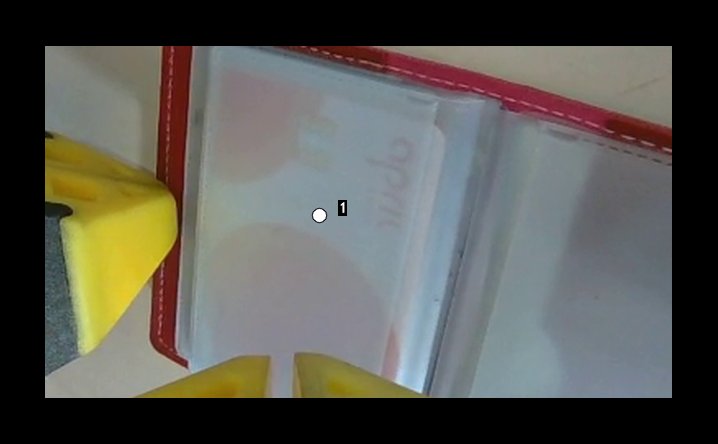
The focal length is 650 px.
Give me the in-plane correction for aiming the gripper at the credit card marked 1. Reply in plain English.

Needs 0.8 cm to the right and 0.0 cm up to point at the credit card marked 1.

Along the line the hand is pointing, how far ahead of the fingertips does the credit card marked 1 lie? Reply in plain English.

Still 4.7 cm.

